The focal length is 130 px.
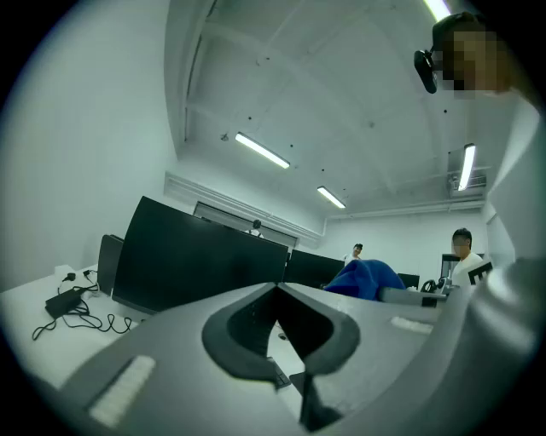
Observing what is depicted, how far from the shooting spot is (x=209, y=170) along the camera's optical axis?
299.9cm

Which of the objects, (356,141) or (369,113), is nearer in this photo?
(369,113)

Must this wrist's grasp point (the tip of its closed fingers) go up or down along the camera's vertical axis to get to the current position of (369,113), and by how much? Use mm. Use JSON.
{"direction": "up", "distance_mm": 1720}

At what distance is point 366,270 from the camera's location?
0.534 feet

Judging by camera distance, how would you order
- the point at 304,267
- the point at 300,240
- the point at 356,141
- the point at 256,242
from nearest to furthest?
the point at 256,242 → the point at 304,267 → the point at 356,141 → the point at 300,240

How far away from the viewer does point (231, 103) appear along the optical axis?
1.905 meters

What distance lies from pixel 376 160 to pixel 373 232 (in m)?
1.984

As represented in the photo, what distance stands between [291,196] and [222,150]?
2480 mm

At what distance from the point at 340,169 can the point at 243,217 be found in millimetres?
2864

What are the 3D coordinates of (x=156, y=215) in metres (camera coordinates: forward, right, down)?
(0.296, -0.340, -0.009)

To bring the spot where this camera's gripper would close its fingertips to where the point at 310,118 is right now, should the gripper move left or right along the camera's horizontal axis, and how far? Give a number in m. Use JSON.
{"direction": "right", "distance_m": 0.636}

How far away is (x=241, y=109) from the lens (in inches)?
79.41

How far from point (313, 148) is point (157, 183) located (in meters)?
3.317

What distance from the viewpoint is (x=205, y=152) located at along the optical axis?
2951 millimetres

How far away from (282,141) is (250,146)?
85.1 centimetres

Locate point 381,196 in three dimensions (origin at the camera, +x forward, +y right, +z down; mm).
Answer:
(3076, 3114, -632)

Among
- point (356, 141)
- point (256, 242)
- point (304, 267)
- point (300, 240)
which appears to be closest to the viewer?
point (256, 242)

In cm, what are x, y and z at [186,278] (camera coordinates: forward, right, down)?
(31.0, -25.4, 17.5)

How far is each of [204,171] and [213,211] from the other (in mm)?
1084

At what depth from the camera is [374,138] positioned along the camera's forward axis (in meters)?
1.777

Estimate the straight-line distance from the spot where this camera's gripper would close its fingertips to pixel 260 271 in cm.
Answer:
34.8

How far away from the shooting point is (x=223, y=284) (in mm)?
360

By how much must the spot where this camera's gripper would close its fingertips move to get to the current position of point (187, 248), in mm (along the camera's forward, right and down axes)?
(217, -261, 35)

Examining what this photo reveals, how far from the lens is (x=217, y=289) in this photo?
0.348m

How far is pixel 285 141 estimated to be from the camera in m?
2.569

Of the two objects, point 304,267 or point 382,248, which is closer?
point 304,267

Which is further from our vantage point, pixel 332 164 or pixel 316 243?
pixel 316 243
